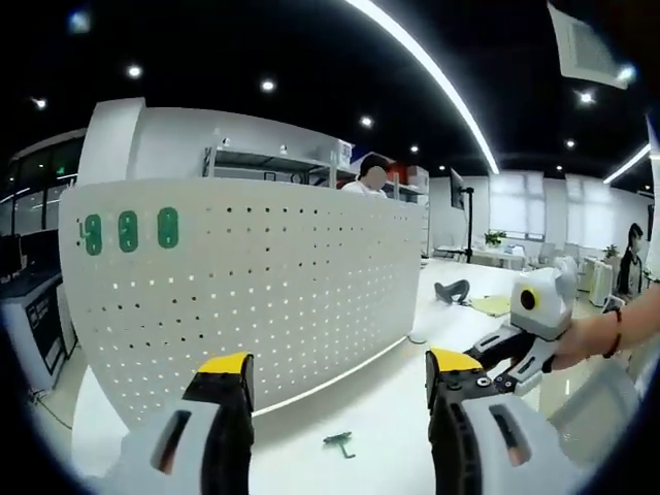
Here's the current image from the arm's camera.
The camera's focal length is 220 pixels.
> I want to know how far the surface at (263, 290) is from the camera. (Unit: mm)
~280 mm
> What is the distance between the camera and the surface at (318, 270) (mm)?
~336 mm
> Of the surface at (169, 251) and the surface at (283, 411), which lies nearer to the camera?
the surface at (169, 251)
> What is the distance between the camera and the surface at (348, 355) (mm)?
~411 mm
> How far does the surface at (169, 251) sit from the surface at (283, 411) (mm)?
~313 mm
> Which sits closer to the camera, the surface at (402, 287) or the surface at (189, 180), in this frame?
the surface at (189, 180)
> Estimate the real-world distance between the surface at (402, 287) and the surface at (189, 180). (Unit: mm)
~488 mm
